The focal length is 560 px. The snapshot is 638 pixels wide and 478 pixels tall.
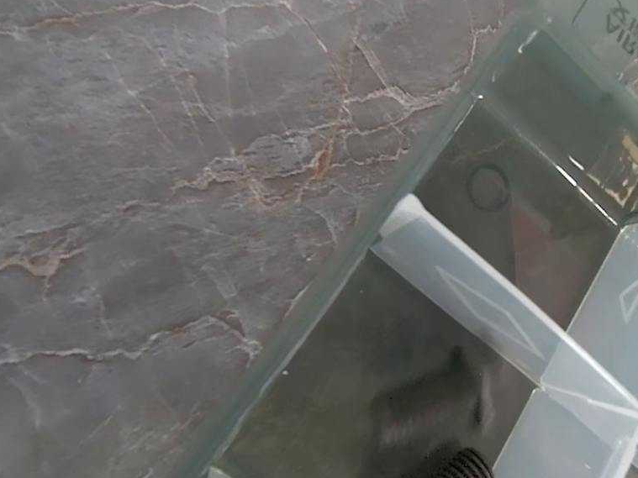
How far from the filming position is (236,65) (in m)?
0.174

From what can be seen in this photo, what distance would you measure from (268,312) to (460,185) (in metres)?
0.066

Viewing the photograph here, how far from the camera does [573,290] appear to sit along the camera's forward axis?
173 millimetres

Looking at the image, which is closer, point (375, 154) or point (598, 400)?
point (598, 400)

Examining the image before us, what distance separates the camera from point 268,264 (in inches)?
6.63

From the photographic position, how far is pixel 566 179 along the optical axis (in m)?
0.176

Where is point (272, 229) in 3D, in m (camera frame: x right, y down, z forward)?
(-0.011, -0.003, 0.170)

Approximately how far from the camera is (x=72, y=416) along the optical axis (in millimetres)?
160

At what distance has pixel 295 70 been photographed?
17.5 centimetres

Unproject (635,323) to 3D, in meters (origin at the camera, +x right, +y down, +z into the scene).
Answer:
(0.084, 0.022, 0.136)

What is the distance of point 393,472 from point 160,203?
9.2 cm

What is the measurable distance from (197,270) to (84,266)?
25mm

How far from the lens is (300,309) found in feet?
0.542

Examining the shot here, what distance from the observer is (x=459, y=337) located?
16.7 cm

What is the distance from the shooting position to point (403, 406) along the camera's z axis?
16.4 cm

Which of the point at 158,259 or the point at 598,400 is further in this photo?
the point at 158,259

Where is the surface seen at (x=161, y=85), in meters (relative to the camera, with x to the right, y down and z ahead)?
(-0.039, -0.039, 0.171)

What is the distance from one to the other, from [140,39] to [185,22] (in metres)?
0.012

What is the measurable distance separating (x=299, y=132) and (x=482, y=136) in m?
0.056

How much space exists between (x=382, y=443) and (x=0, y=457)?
0.086m

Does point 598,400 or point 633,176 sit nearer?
point 598,400
